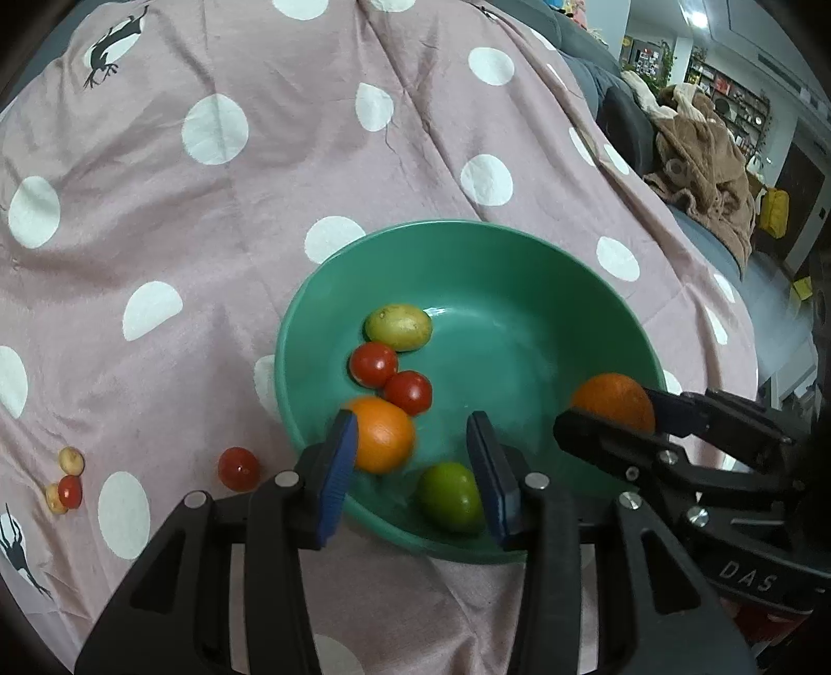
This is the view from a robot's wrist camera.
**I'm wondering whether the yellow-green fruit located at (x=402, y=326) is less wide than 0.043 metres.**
yep

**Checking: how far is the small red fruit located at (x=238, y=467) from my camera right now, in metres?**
The depth is 0.151 metres.

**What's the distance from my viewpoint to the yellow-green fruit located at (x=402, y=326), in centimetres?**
21.5 centimetres or so.

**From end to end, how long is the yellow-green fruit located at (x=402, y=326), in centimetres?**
I'd put the yellow-green fruit located at (x=402, y=326) at 4.5 centimetres.

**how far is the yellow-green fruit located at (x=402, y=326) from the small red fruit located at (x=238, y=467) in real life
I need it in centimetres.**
Somewhere around 13.9 centimetres.

